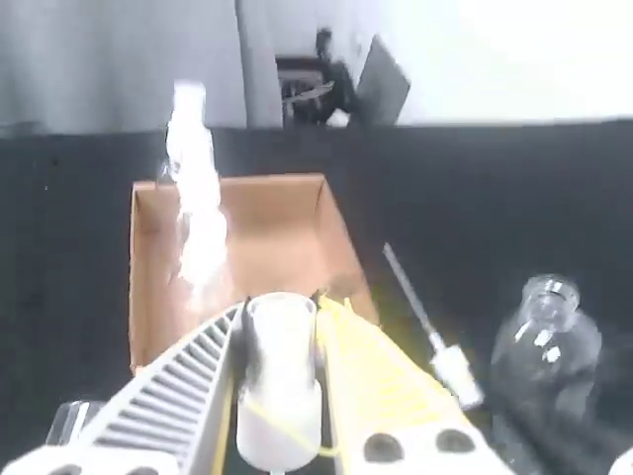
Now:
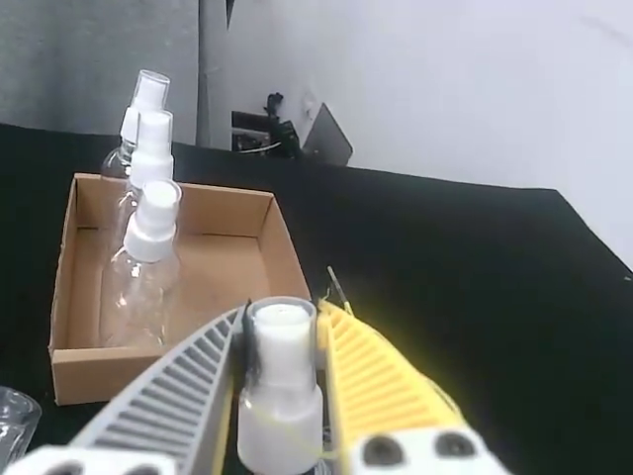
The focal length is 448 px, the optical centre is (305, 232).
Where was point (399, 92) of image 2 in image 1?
[457, 15]
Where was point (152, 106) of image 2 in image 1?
[192, 124]
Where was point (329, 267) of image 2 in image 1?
[387, 245]
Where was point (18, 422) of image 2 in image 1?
hidden
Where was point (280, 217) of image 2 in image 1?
[332, 201]
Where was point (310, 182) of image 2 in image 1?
[362, 150]
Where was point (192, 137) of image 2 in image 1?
[242, 109]
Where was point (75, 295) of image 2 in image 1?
[152, 299]
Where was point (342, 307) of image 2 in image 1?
[403, 284]
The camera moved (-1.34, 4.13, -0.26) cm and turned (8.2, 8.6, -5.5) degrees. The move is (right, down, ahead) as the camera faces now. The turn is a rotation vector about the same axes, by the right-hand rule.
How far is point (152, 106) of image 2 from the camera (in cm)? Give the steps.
Same point in image 1: (192, 124)
Lens distortion: small
Corrected for the turn = (192, 124) rotated by (-8.2, -8.6, 5.5) degrees = (129, 173)
Parallax in y = 173 - 106 = 67 px
Pixels from centre = 173 - 232 = -59 px
Depth = (focal length * move down - pixels from centre * move ahead) / parallax = (448 * 4.13 - (-59) * (-0.26)) / 67 = (1850.24 - 15.34) / 67 = 1834.9 / 67 = 27.4 cm
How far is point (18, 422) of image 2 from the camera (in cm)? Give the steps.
Same point in image 1: hidden, so can't triangulate
Estimated depth: about 25.2 cm
